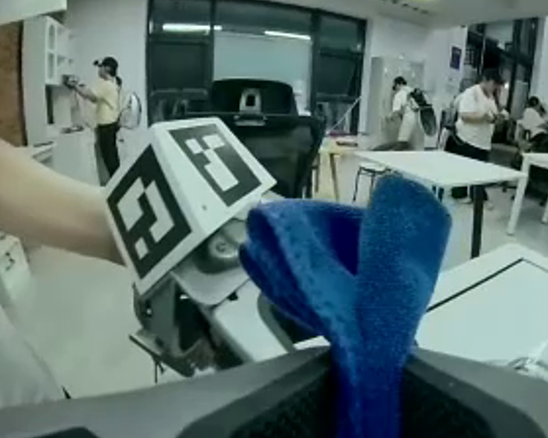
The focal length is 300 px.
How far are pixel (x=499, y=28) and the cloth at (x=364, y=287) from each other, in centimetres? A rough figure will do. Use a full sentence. The real-world distance between pixel (x=499, y=28) and the cloth at (x=364, y=287) is approximately 558 cm.
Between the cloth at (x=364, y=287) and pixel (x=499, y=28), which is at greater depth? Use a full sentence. Between the cloth at (x=364, y=287) and pixel (x=499, y=28), the one lying at greater depth is pixel (x=499, y=28).
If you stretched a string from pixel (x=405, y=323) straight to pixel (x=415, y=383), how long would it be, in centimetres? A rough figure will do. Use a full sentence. As the crow flies, pixel (x=405, y=323) to pixel (x=415, y=383) is 2 cm.
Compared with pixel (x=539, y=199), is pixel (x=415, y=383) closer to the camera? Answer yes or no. Yes.
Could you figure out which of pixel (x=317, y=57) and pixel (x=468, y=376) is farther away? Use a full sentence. Measured from the camera, the farther of pixel (x=317, y=57) and pixel (x=468, y=376) is pixel (x=317, y=57).
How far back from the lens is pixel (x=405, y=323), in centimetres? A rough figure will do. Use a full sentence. Pixel (x=405, y=323) sits 8 cm from the camera.
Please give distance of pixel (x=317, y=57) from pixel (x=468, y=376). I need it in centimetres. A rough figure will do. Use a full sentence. The straight-line distance between pixel (x=317, y=57) and pixel (x=468, y=376) is 510 cm.
